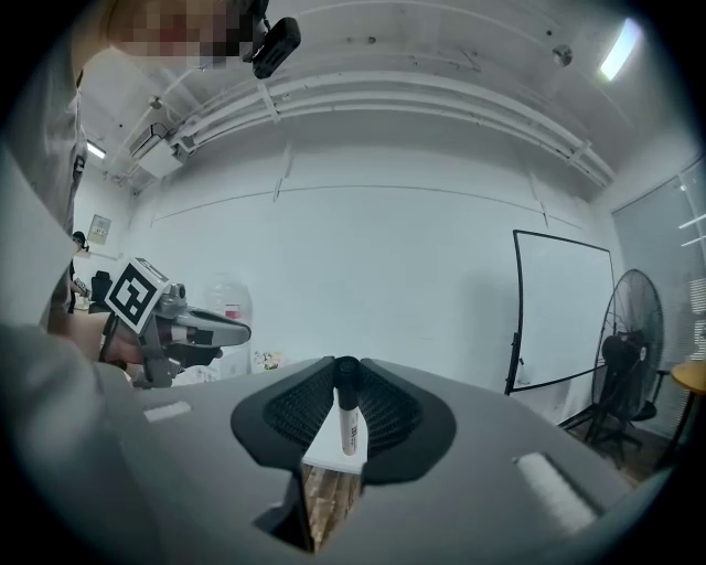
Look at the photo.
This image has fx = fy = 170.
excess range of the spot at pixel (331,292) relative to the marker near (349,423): 97.0 cm
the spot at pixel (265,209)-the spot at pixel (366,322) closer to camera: the spot at pixel (366,322)
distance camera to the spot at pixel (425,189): 112.2 cm
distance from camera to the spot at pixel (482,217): 103.3 cm
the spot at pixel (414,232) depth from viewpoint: 107.9 cm
